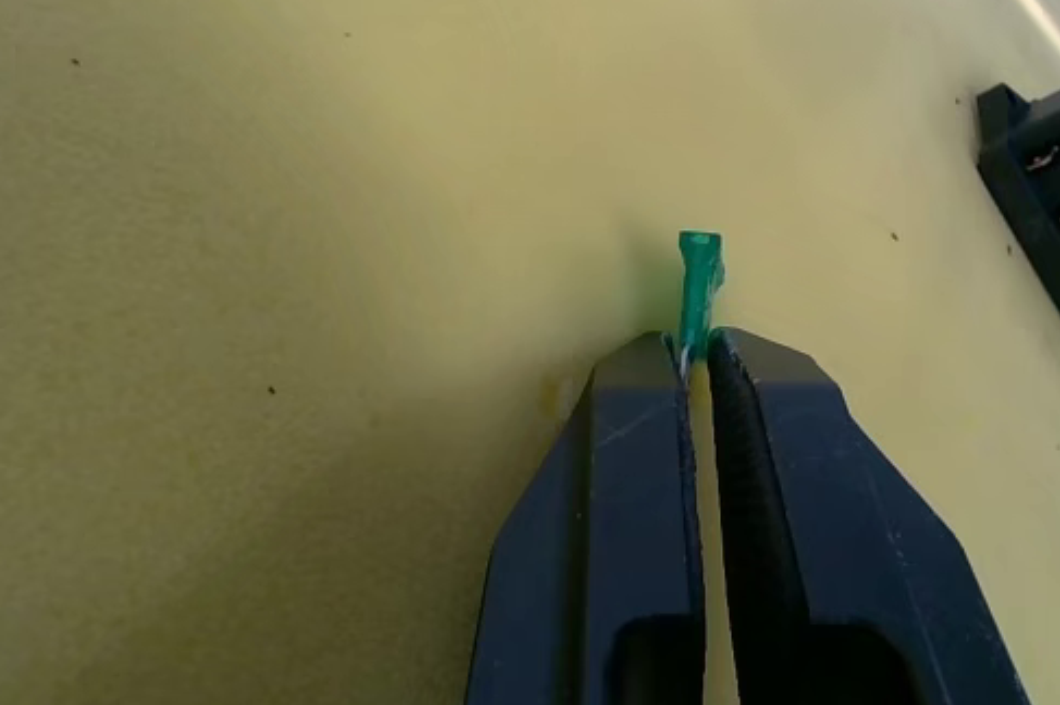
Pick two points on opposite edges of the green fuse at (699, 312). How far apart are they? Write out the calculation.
Real size ≈ 1.5 cm
Endpoints: (697, 358), (703, 232)
Size in the image = sqrt((703 - 697)^2 + (358 - 232)^2) = 126 px
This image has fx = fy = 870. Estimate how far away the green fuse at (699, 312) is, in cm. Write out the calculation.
Depth = focal length * real size / size in the image = 870 * 1.5 / 126 = 10.4 cm
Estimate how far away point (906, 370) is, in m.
0.141
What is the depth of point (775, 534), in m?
0.065
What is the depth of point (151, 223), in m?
0.073
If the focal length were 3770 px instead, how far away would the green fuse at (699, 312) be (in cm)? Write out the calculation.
Depth = focal length * real size / size in the image = 3770 * 1.5 / 126 = 44.9 cm
